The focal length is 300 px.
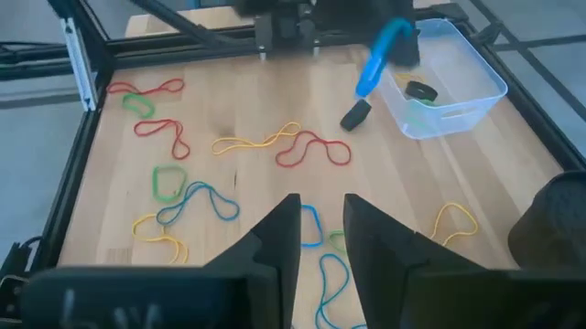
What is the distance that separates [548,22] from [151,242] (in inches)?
110.47

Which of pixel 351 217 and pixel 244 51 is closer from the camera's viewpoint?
pixel 351 217

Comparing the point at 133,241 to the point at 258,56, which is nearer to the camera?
the point at 133,241

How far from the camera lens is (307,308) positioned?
34.2cm

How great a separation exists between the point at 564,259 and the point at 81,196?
59.3 centimetres

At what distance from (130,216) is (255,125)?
0.749ft

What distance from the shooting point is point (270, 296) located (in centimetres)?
5.5

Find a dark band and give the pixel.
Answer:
(420, 90)

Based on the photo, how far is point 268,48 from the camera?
1.906 ft

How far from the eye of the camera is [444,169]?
440 millimetres

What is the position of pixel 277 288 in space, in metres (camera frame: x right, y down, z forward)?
(-0.003, 0.026, 0.063)

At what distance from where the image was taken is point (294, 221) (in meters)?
0.086

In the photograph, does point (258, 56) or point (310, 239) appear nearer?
point (310, 239)

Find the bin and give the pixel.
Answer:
(443, 82)

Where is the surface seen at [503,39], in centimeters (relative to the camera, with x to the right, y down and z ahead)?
(140.8, -82.0, 195.4)

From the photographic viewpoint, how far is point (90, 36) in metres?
0.526

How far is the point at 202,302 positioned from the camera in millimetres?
34

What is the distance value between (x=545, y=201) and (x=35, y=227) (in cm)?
63.1

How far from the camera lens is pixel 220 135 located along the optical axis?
484 millimetres
